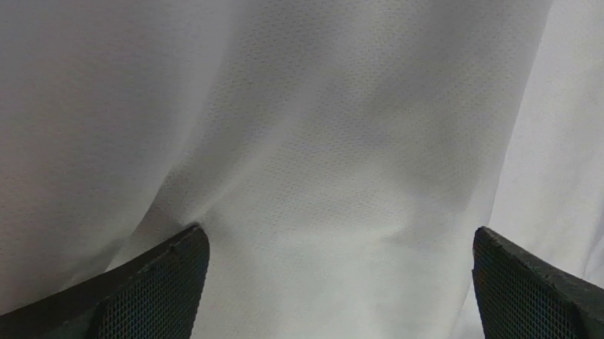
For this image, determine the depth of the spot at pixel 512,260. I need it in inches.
4.4 inches.
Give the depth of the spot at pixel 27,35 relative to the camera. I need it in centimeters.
10.1 centimeters.
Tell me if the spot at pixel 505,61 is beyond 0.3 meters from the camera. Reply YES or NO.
NO.
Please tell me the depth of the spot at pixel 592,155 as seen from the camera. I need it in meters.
0.205 meters.
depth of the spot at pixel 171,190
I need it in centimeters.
13.6 centimeters.
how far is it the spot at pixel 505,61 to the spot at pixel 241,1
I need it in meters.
0.078 meters.
